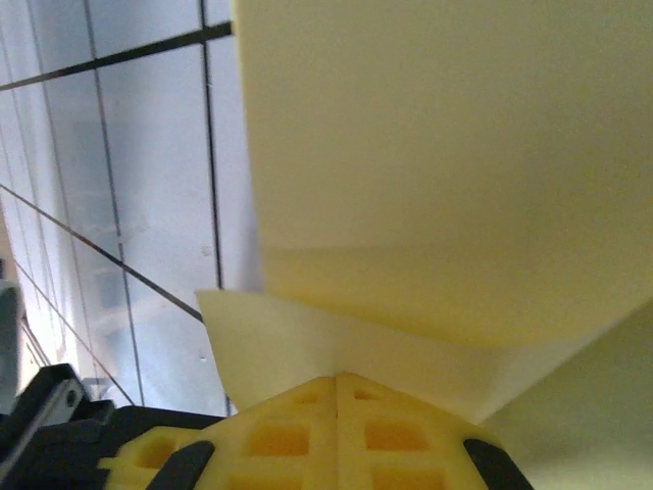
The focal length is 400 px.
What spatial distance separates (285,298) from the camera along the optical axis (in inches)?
4.62

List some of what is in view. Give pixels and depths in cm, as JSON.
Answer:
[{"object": "paper", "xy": [438, 152], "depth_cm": 7.5}]

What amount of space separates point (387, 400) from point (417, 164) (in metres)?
0.05

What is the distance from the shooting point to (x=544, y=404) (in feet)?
0.23

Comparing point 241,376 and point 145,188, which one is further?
point 145,188

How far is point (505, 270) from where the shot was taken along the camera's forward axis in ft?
0.23

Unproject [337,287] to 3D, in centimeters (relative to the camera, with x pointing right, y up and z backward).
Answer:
(0.3, -1.0, -10.2)

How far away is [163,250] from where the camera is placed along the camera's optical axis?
0.572ft

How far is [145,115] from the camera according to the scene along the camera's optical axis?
0.525 ft

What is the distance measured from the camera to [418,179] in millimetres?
79

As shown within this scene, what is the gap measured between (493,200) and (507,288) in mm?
16

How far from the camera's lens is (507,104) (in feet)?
0.21

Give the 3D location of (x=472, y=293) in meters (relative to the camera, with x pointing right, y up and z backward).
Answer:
(0.028, -0.008, -0.076)

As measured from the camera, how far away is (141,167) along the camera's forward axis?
0.17 metres

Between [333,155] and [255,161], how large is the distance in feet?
0.10

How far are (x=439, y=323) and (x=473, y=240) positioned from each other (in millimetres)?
19

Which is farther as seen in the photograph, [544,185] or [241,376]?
[241,376]
